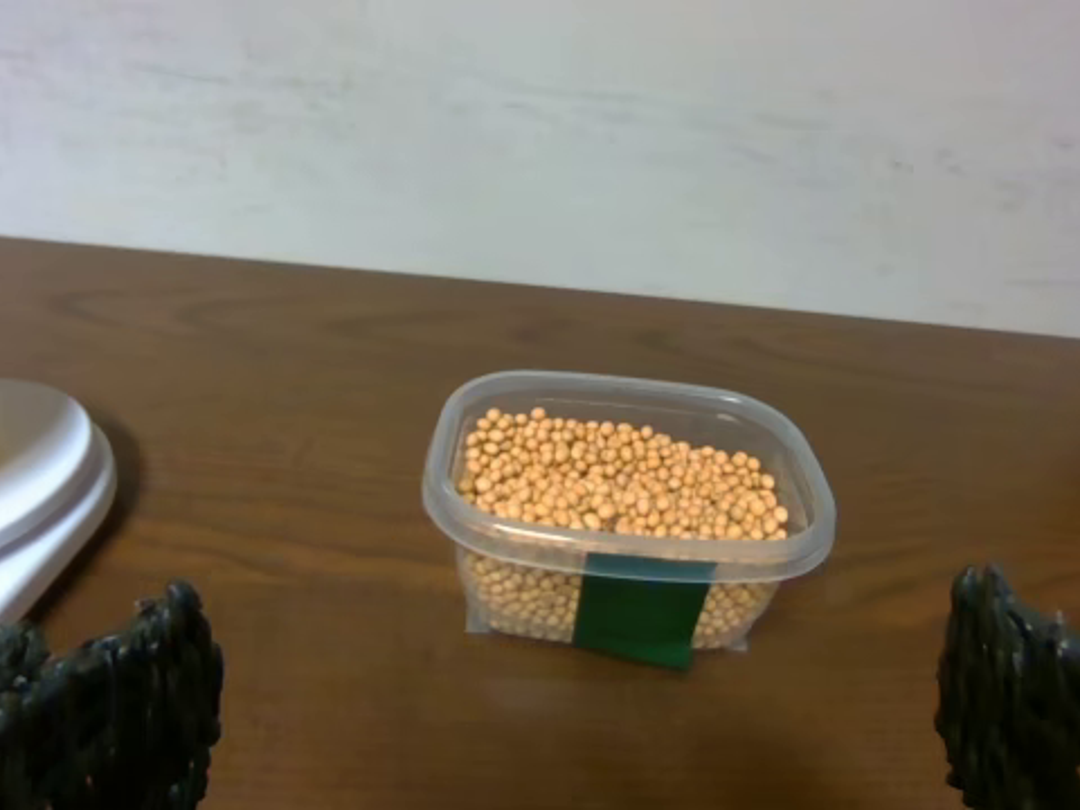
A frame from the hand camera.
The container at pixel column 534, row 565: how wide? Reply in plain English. roughly 151 mm
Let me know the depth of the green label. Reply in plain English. Maybe 275 mm.
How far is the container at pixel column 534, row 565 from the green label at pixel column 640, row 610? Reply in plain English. Roughly 47 mm in a straight line.
